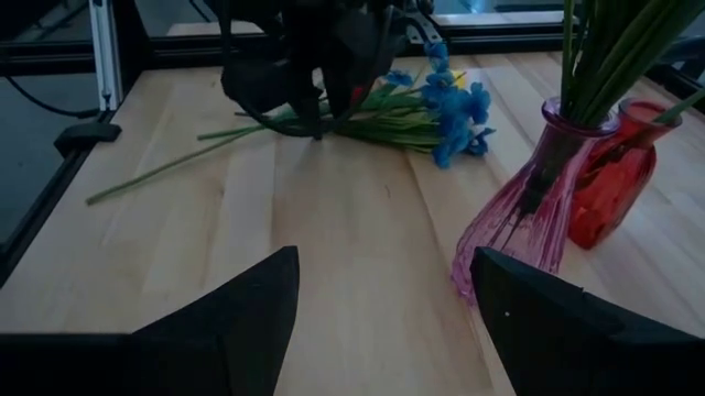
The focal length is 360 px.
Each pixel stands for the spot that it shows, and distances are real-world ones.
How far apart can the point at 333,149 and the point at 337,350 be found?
213 mm

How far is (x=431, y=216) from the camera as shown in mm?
312

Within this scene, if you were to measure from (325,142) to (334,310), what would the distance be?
19.7 centimetres

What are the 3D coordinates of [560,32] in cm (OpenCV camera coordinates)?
(33.5, -27.6, 58.0)

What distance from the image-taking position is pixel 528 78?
497 mm

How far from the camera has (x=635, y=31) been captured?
131 millimetres

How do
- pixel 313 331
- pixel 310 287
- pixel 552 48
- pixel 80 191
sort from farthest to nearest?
pixel 552 48 → pixel 80 191 → pixel 310 287 → pixel 313 331

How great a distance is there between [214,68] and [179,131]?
0.153 meters

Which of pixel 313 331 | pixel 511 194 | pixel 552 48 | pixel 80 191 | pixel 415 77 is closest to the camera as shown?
pixel 511 194

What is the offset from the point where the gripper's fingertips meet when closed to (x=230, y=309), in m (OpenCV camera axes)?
(-0.034, 0.002, -0.043)

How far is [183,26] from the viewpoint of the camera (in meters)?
0.601

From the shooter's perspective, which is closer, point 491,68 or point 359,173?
point 359,173

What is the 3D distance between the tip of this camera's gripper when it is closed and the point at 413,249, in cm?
18.3

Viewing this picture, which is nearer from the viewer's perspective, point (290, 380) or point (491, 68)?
point (290, 380)

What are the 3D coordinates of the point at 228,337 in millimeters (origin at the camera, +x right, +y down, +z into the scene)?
(-22, 23, 60)

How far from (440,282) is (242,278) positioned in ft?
0.687

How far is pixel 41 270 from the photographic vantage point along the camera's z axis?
0.269m

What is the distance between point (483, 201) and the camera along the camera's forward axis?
325 mm

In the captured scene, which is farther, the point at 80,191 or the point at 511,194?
the point at 80,191

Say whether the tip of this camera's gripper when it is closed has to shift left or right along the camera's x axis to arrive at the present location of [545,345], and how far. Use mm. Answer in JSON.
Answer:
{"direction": "right", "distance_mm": 28}

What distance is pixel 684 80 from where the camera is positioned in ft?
1.529

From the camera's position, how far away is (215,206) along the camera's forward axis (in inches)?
12.52

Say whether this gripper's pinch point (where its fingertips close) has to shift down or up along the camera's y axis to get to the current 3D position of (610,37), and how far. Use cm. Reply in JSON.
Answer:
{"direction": "up", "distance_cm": 8.3}

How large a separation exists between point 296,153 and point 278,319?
302 millimetres

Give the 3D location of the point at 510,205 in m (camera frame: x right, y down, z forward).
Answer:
(0.091, 0.003, 0.210)

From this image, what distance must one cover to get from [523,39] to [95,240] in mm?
618

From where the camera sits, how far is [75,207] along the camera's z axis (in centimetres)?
31.5
